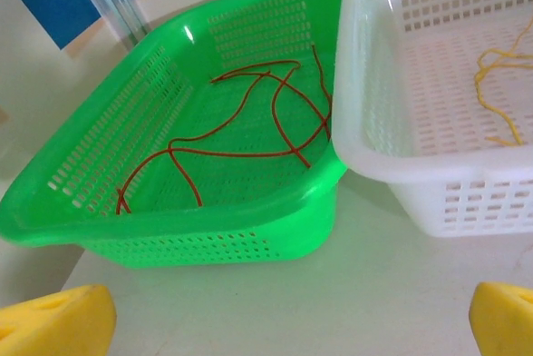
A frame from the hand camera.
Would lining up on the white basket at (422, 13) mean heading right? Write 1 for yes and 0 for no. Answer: 1
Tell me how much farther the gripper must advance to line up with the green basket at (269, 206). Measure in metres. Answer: Still 0.08m.
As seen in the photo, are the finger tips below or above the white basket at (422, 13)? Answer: In the photo, the finger tips are below the white basket at (422, 13).
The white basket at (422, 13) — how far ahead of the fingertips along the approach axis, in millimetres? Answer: Something like 371mm.
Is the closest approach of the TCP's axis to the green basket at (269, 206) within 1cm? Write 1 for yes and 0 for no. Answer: 0
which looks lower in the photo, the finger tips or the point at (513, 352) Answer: The point at (513, 352) is lower in the photo.
